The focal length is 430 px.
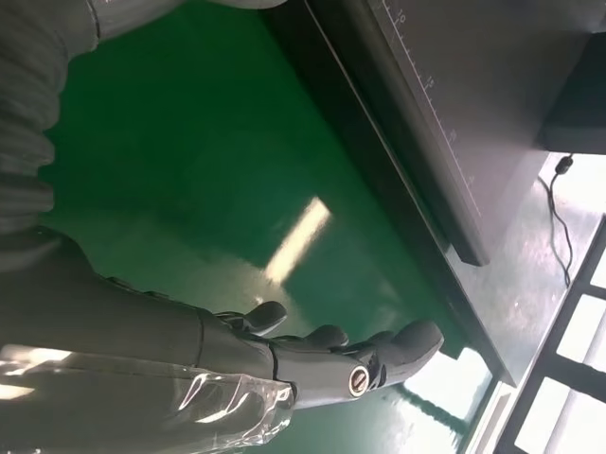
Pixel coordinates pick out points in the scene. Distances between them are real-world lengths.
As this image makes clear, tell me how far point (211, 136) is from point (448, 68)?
15.0 cm

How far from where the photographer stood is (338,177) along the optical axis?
1.070 ft

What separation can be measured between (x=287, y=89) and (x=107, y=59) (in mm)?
110

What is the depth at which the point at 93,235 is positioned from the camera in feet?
0.770

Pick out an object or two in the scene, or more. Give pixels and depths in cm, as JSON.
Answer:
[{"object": "belt", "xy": [197, 170], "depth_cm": 26.1}]

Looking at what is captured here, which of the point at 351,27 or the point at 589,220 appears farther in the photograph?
the point at 589,220

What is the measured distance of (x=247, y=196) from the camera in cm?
28.5

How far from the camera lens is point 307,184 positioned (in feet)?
1.019

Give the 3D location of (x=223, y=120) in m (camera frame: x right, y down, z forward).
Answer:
(-0.048, -0.066, 0.264)

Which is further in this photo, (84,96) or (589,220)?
(589,220)

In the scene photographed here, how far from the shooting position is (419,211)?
12.51 inches

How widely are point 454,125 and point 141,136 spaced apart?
19.1 cm

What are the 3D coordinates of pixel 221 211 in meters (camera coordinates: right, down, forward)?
(-0.052, -0.010, 0.276)

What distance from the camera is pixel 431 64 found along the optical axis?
9.57 inches

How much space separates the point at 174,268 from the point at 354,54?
16.5 centimetres

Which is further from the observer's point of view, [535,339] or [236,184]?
[535,339]

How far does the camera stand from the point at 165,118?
244 millimetres

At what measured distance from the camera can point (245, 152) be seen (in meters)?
0.277
